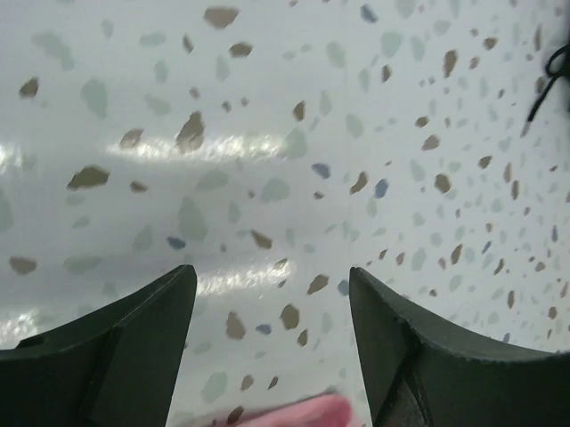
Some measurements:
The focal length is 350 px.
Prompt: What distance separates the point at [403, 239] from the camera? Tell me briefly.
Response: That's 28.8 cm.

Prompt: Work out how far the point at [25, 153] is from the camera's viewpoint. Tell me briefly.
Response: Its depth is about 16.5 cm.

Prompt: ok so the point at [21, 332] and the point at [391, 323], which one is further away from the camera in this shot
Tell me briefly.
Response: The point at [21, 332], I'd say.

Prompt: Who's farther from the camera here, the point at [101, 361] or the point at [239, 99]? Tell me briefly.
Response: I think the point at [239, 99].

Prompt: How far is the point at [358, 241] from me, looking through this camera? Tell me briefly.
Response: Its depth is about 26.6 cm.

